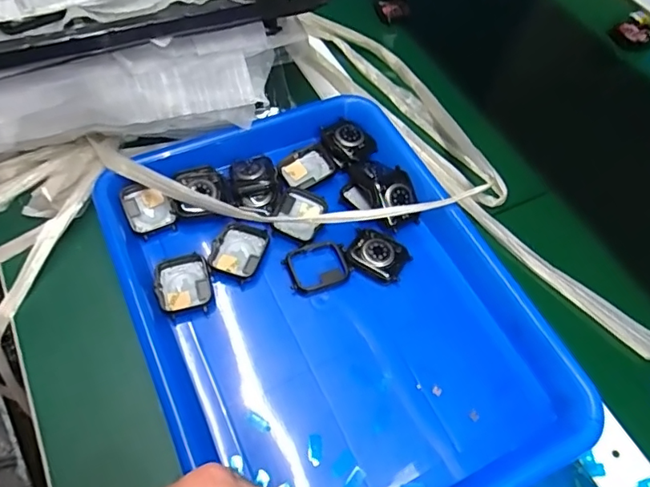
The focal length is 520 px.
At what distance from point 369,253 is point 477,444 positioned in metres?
0.151

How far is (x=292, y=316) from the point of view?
0.373 metres

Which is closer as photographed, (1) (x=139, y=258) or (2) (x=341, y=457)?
(2) (x=341, y=457)

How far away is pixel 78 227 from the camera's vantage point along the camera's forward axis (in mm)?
405

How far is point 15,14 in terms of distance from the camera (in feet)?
1.090

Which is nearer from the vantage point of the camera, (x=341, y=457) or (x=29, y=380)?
(x=341, y=457)

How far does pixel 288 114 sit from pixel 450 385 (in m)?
0.255

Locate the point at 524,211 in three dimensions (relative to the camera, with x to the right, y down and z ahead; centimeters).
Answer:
(17.5, -2.8, 45.1)

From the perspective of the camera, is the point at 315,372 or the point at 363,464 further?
the point at 315,372

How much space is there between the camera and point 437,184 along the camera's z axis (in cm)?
44.9

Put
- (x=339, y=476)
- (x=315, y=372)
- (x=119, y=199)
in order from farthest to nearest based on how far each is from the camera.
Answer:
(x=119, y=199) > (x=315, y=372) > (x=339, y=476)

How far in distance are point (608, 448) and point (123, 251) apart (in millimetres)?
364

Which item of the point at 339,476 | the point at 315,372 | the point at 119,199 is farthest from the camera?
the point at 119,199

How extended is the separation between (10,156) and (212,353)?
0.762 ft

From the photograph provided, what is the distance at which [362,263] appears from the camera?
38.8 centimetres

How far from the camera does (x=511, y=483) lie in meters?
0.298

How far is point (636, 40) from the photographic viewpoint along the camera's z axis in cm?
56.4

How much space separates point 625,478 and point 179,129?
409mm

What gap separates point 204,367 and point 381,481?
0.446 feet

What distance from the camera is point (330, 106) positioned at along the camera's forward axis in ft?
1.481

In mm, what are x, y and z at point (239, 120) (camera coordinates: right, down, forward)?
(-72, -103, 430)

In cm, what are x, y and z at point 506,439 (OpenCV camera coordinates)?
(11.7, 12.6, 33.1)

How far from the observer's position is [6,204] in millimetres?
406
